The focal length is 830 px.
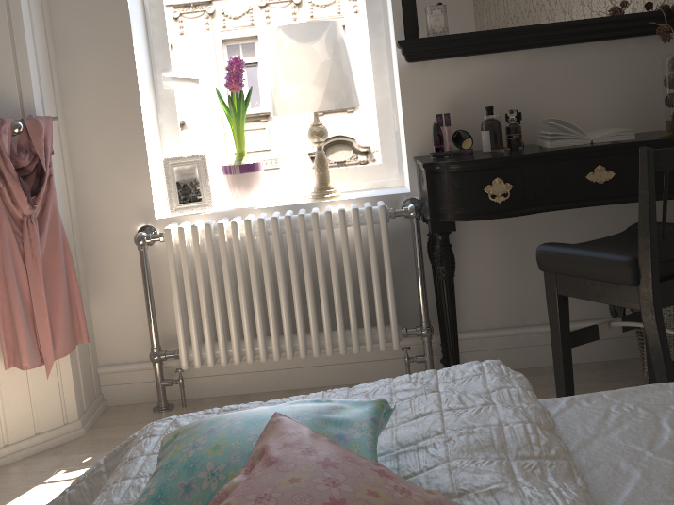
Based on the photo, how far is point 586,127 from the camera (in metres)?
3.01

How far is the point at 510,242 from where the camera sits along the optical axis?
308cm

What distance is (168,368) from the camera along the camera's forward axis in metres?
3.16

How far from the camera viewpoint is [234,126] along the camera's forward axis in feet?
10.1

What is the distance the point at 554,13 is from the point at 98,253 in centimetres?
188

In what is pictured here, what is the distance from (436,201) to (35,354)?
55.1 inches

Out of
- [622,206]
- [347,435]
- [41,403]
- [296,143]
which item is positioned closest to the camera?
[347,435]

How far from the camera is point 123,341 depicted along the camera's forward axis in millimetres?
3154

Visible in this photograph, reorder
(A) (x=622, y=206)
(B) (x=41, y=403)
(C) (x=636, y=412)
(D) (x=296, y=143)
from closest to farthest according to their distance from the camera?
1. (C) (x=636, y=412)
2. (B) (x=41, y=403)
3. (A) (x=622, y=206)
4. (D) (x=296, y=143)

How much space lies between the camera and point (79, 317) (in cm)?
286

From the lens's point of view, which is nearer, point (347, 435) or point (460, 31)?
point (347, 435)

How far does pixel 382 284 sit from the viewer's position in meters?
3.11

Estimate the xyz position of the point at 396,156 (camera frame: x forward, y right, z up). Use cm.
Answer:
(327, 23, 38)

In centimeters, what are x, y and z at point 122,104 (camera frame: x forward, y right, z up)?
(300, -79, 55)

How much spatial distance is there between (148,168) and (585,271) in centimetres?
162

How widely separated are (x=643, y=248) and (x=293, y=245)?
1245 mm

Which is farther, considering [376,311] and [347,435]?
[376,311]

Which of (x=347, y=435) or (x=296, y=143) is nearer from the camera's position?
(x=347, y=435)

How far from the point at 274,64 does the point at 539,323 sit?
1363 mm

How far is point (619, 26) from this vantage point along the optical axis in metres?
2.90

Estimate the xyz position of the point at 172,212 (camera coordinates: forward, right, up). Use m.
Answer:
(3.09, -0.61, 0.15)

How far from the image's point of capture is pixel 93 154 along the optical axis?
3032 millimetres

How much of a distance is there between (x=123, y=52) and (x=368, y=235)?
1115 mm
